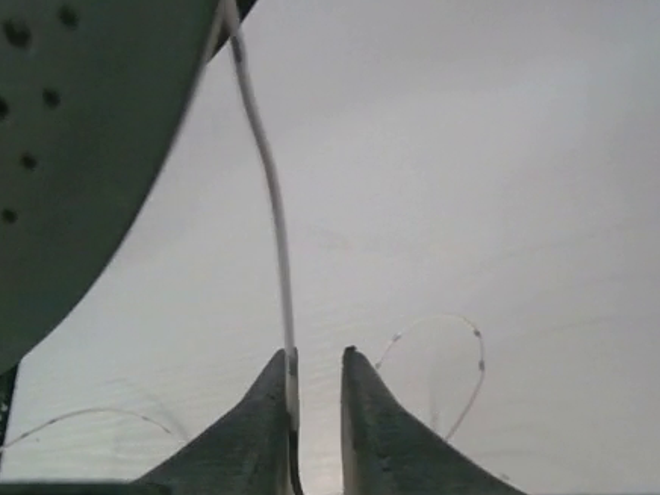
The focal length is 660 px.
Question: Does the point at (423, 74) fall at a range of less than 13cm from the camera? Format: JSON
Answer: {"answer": false}

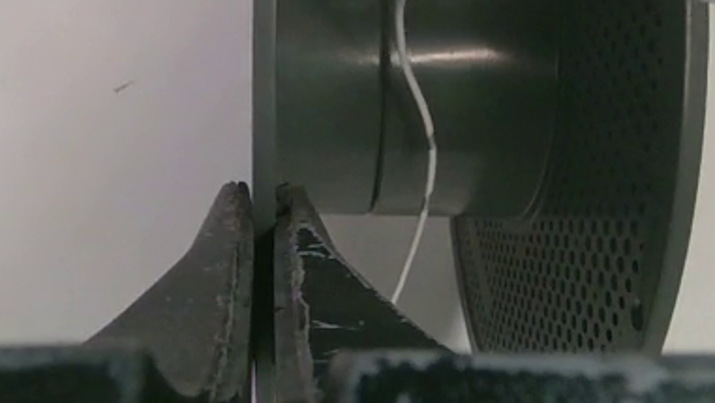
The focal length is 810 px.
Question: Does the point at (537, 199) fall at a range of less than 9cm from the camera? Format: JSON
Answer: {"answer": false}

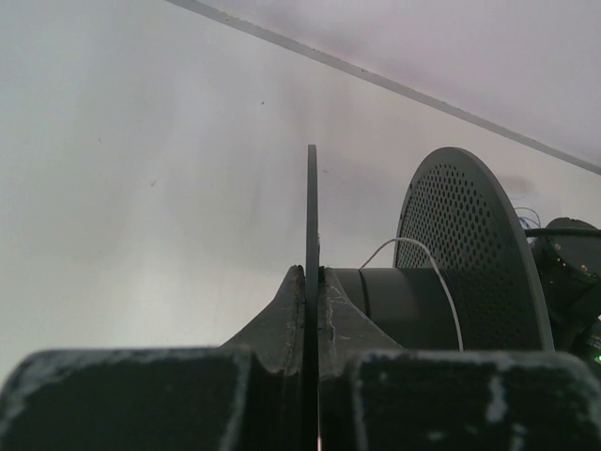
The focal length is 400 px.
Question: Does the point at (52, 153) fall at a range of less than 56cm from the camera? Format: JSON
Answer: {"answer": true}

